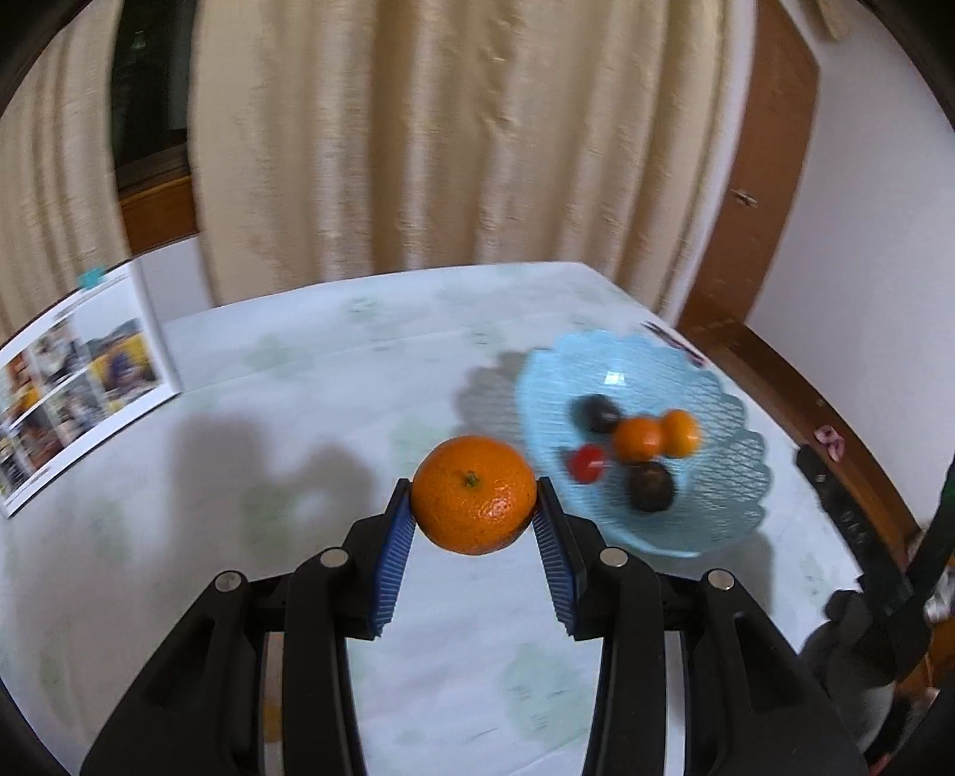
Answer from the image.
Width-wise, the small orange fruit @ (472,489) comes in at 0.038 m.
The distance from the camera to the red tomato @ (588,462) is 0.247 m.
As for the small orange fruit @ (472,489) and the pale patterned cloth @ (359,138), the farther away is the pale patterned cloth.
